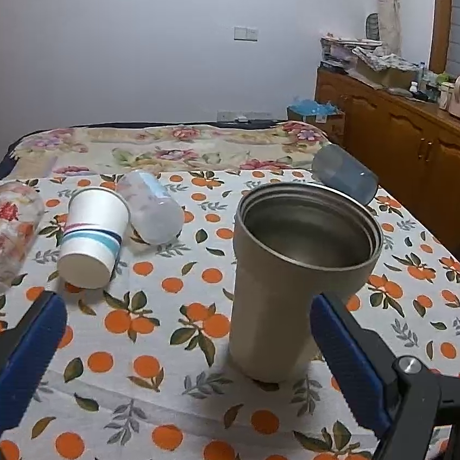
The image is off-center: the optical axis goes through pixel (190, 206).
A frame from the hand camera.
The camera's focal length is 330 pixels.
Input: Roughly where is the cream steel tumbler relative to the camera, in cm? Use x right, y down, z forward for the axes and give x, y, z.
Output: (5.0, 3.3, 15.4)
